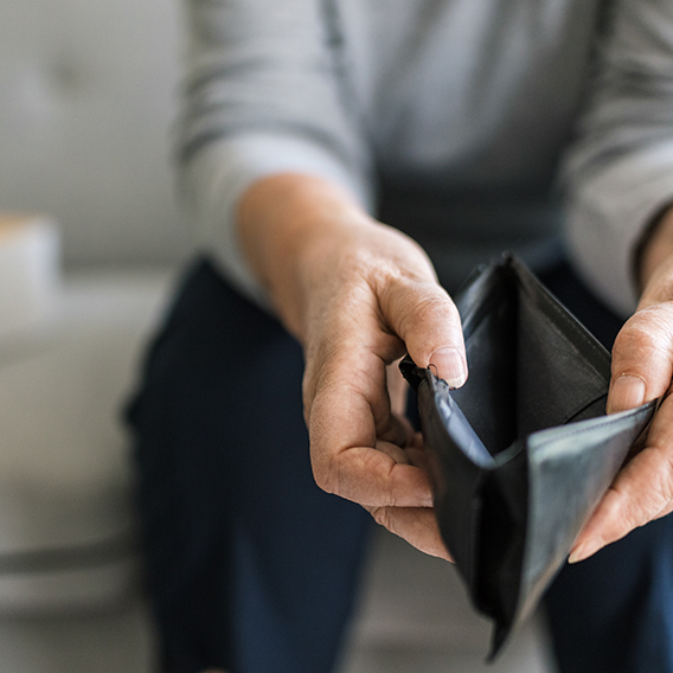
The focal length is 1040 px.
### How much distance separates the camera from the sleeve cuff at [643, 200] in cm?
55.2

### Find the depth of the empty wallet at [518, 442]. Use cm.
36.0

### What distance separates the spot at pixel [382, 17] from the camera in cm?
69.8

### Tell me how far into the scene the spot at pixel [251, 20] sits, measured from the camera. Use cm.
67.5

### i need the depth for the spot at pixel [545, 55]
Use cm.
68.6

